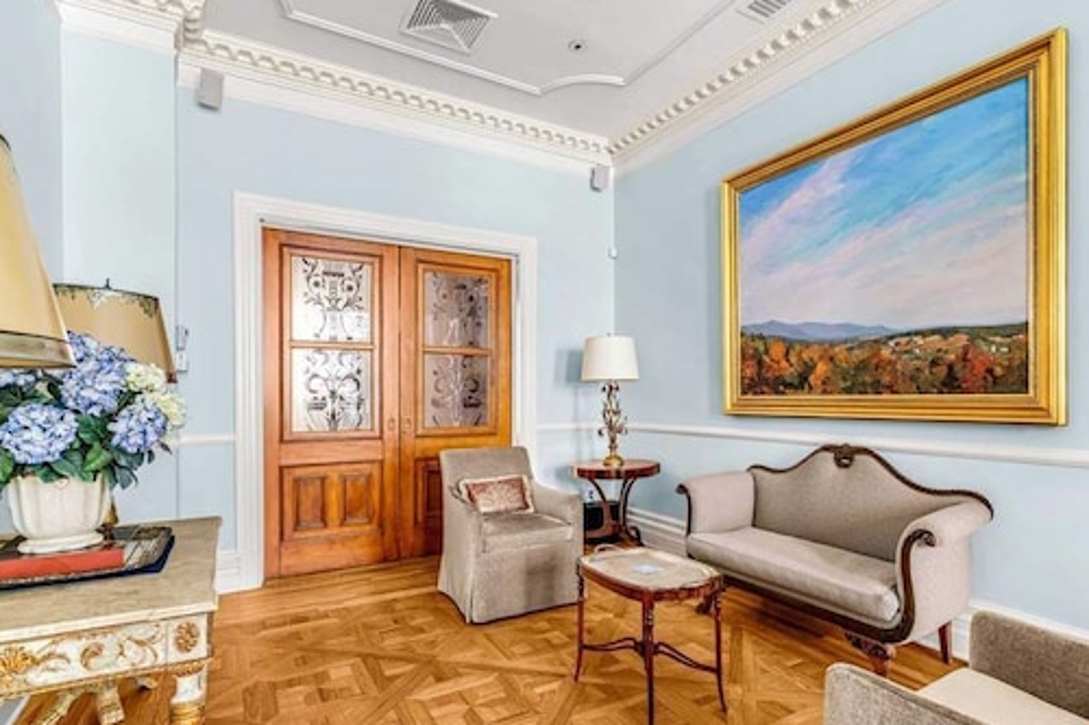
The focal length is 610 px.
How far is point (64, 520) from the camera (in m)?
1.533
